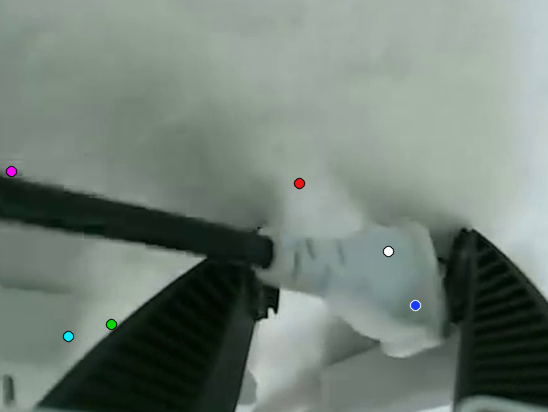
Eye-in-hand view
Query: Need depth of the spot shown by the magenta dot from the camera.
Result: about 116 millimeters
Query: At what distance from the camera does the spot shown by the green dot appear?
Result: about 131 millimeters
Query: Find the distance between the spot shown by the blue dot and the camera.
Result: about 110 millimeters
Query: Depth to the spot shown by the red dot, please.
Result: about 117 millimeters
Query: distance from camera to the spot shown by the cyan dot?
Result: about 126 millimeters
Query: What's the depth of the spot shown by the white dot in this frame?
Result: about 112 millimeters
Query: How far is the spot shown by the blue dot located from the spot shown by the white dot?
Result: about 11 millimeters
